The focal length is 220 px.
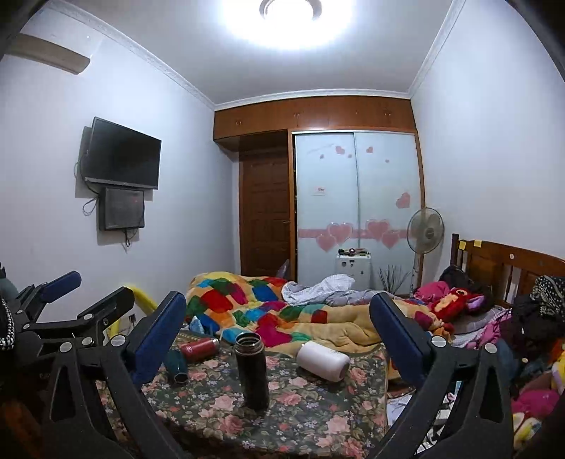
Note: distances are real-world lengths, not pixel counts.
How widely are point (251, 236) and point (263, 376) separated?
9.641 feet

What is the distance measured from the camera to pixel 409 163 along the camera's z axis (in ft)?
6.930

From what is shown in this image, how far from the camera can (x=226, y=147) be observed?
3023 mm

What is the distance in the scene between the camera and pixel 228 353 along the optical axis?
641 mm

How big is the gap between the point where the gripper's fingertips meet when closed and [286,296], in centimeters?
125.4

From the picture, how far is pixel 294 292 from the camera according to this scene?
1.352 m

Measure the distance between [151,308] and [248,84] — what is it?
254.9cm

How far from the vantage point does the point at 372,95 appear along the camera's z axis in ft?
6.906

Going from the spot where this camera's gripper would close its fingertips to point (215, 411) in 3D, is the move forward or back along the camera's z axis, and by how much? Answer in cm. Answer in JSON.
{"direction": "forward", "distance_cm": 25.2}

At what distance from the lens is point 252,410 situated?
0.393 m

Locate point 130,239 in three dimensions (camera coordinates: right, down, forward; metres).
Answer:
(-1.089, 0.041, 1.382)

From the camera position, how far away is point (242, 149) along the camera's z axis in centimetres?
316.4

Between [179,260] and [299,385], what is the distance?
1906 mm

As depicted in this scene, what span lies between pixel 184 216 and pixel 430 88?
2.924 meters

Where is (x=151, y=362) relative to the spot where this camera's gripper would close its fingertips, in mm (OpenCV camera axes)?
(-60, 24, -52)

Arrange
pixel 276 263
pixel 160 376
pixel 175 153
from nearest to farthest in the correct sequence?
pixel 160 376 < pixel 175 153 < pixel 276 263

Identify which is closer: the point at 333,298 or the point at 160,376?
the point at 160,376

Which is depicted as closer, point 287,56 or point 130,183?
point 130,183

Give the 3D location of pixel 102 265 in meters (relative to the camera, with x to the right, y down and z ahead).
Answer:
(-1.200, 0.222, 1.154)

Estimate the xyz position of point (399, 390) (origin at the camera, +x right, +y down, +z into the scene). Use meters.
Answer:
(0.442, 0.559, 0.532)

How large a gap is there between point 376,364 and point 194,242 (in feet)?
7.242

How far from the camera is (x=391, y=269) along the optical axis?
2.203m

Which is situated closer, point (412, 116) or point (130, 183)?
point (130, 183)

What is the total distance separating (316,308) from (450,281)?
98.2cm

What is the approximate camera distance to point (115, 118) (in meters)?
1.137

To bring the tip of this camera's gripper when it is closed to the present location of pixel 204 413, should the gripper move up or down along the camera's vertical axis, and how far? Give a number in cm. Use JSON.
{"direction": "down", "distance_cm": 39.3}

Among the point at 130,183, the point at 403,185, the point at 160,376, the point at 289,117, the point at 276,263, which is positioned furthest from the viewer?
the point at 276,263
